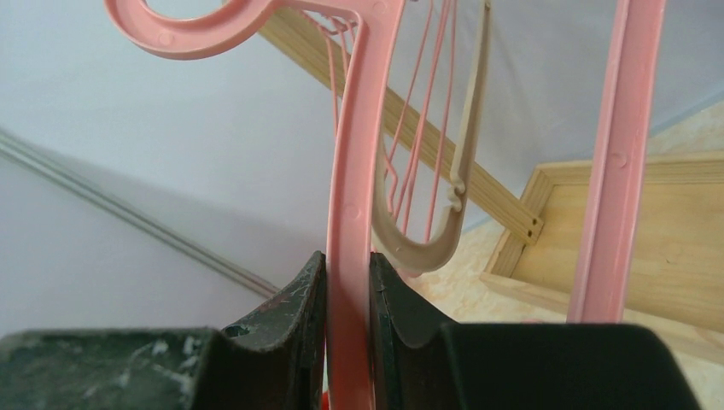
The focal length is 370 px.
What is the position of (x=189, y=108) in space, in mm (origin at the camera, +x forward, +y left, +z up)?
(698, 330, 187)

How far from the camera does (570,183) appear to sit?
62.4cm

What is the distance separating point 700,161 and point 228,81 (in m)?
0.71

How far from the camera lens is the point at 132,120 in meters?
0.73

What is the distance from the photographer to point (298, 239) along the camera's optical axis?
3.024 ft

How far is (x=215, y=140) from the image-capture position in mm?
741

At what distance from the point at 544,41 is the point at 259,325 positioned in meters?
0.62

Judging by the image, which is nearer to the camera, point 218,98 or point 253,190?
point 218,98

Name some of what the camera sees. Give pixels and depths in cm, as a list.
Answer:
- pink bar (350,163): 13.4 cm

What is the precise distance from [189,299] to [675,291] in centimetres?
94.4

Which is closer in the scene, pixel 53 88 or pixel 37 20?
pixel 37 20

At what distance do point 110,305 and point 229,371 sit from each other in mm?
945

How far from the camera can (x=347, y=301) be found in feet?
0.41

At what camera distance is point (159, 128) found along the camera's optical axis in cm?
73.5

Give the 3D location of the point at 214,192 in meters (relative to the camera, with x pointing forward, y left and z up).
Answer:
(0.840, 0.337, 0.034)

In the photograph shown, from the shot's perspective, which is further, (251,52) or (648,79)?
(251,52)

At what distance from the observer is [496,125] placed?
2.124 feet

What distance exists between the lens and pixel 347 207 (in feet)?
0.43
